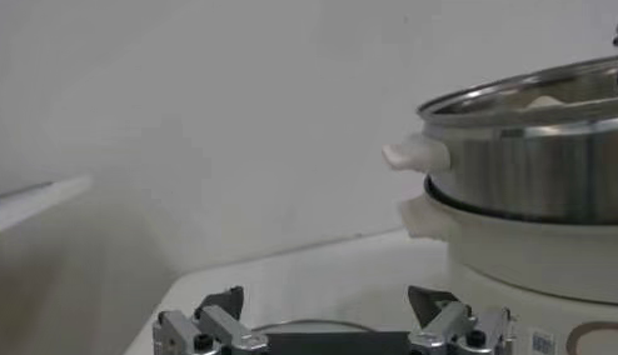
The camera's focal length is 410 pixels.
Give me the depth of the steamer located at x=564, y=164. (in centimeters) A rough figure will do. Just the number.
24
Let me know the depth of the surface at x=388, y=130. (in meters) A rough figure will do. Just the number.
0.66
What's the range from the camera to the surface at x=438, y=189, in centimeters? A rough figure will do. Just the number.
35
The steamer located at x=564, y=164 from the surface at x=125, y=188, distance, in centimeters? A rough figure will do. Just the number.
63
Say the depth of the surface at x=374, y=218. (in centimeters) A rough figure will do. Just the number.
69
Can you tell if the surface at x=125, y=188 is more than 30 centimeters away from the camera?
yep
